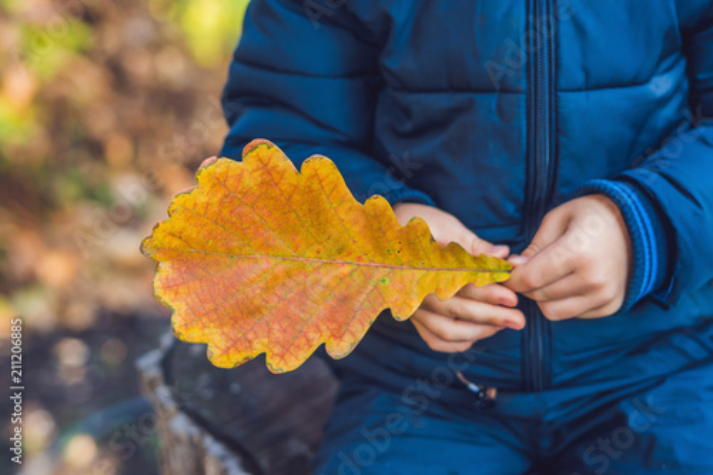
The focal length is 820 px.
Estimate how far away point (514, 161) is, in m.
0.559
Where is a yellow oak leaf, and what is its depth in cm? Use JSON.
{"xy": [293, 260], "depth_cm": 42.0}
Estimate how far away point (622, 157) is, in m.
0.575
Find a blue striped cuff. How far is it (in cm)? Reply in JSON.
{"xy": [639, 237], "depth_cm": 50.2}
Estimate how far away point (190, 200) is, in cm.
40.4
